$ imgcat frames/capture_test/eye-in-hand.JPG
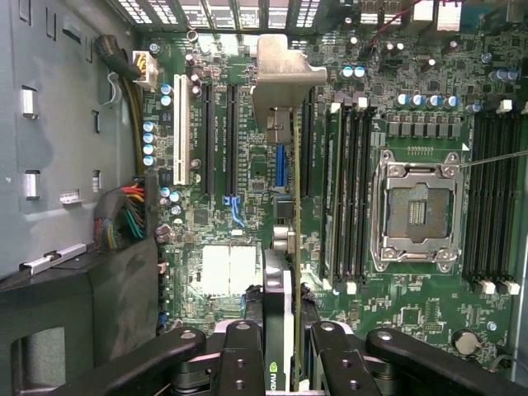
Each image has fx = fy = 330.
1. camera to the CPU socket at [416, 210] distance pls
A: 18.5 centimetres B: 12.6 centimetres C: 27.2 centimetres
C
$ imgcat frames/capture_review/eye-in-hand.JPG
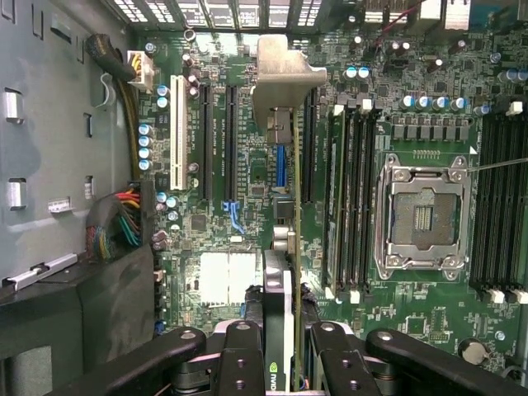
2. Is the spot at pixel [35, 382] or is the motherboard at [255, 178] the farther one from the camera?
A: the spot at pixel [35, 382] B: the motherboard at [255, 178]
B
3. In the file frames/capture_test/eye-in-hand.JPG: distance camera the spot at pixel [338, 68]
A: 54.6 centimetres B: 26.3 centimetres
B
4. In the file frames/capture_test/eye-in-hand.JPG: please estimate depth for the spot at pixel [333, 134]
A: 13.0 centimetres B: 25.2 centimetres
B
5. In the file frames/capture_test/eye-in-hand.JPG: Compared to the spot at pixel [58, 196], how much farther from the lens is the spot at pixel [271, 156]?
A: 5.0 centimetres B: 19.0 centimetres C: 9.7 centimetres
C
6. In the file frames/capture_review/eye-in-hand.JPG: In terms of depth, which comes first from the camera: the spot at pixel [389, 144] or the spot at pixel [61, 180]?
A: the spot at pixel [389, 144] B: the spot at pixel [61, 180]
B
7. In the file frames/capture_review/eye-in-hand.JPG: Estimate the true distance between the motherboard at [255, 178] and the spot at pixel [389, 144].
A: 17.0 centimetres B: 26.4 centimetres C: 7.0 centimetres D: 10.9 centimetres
D
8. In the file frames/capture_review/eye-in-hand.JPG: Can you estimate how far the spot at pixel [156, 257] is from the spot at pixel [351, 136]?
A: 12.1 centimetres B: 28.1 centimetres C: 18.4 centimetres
C
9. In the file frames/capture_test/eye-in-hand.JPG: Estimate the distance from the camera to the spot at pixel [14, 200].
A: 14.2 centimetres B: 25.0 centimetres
A
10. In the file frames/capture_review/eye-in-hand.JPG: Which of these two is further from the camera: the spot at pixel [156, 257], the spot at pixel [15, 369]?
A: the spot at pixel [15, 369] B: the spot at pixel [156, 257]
B
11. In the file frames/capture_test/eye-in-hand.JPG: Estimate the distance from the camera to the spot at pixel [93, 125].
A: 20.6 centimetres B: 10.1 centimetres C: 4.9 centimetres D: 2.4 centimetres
A
